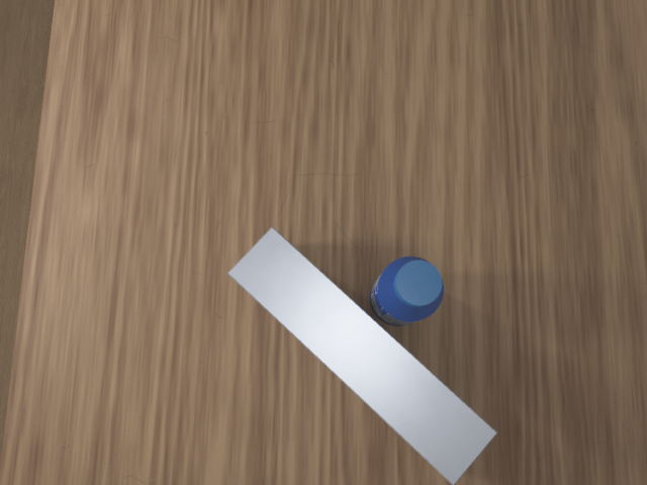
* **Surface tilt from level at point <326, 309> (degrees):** 0
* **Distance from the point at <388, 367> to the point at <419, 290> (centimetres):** 6.6
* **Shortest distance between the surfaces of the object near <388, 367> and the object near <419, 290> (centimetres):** 1.1
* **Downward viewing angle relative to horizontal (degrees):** 79
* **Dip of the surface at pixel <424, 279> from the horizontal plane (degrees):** 0
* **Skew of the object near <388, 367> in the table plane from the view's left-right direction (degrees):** 43
